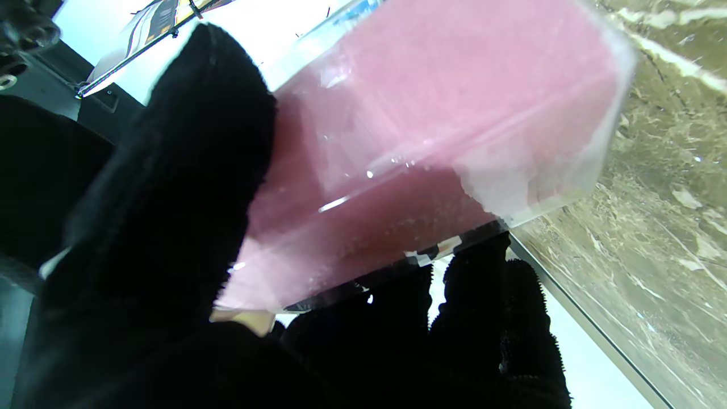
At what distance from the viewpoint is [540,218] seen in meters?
0.371

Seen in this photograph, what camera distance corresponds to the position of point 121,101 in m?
2.680

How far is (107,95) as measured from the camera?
8.471 feet

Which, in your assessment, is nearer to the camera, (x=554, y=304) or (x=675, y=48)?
(x=675, y=48)

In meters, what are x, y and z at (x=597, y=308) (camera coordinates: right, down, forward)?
(0.280, 0.120, 0.375)

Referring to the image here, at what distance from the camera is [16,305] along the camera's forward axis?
174.9 cm

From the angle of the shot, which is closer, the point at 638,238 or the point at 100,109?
the point at 638,238

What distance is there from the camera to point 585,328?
1.606ft

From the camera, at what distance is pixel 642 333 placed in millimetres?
306

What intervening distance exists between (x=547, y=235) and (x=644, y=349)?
147mm

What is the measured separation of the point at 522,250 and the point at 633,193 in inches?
15.04

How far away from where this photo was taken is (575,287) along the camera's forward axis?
40.6 centimetres

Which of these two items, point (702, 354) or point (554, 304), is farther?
point (554, 304)

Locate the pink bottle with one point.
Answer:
(431, 136)

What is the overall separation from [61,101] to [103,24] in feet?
2.270

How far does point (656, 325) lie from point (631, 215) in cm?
13.7

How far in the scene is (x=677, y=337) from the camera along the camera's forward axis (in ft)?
0.823

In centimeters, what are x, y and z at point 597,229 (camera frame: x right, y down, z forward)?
(19.9, 1.7, 26.8)
